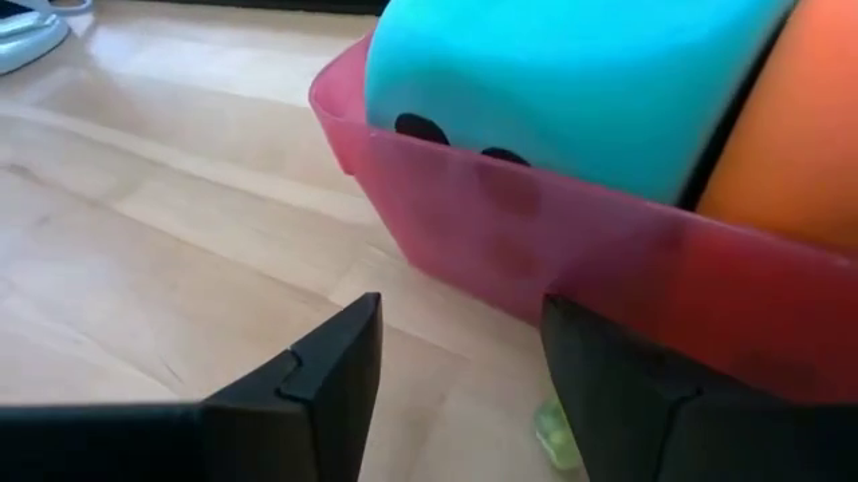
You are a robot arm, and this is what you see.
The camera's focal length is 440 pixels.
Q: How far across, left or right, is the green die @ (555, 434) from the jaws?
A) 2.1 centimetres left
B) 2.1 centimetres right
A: B) 2.1 centimetres right
